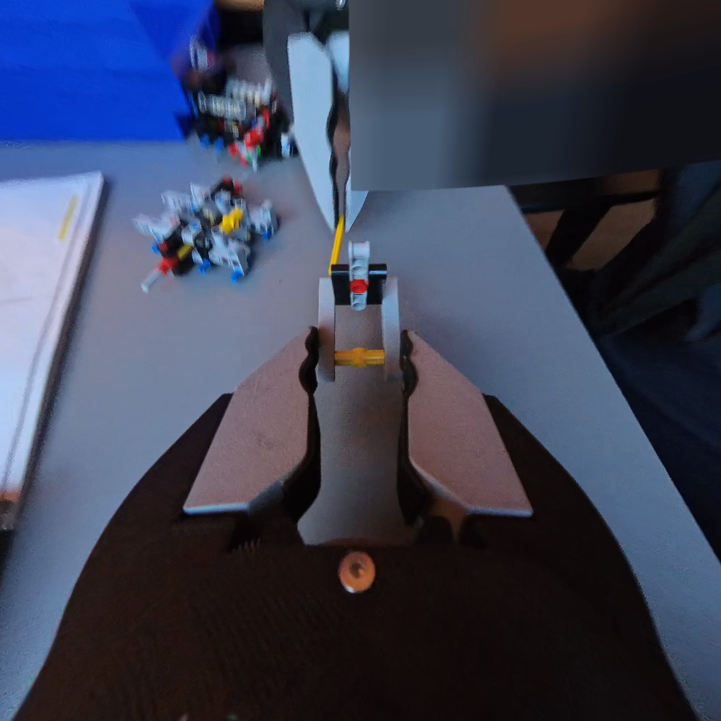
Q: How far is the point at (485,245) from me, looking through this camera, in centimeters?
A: Maybe 24.4 cm.
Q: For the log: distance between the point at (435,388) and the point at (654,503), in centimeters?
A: It comes to 15.6 cm.
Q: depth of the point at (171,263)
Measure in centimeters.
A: Close to 20.0 cm.
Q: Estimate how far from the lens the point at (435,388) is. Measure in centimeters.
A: It's 9.5 cm away.
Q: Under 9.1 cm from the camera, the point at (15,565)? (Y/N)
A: N
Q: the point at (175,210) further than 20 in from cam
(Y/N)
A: N
